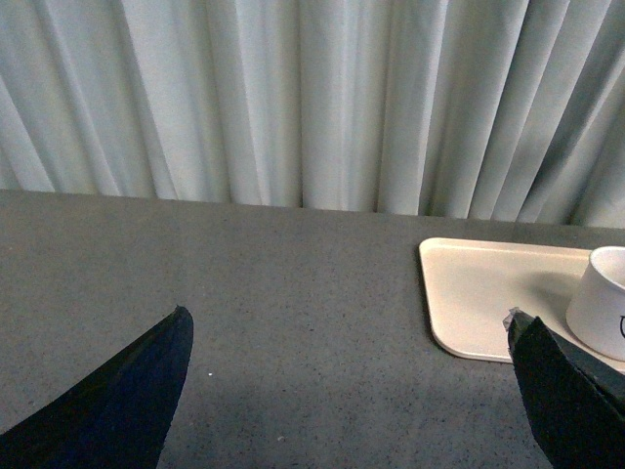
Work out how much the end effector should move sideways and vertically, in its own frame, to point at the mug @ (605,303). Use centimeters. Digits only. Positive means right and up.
27.4, -16.8

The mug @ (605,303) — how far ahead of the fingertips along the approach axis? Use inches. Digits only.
8.4

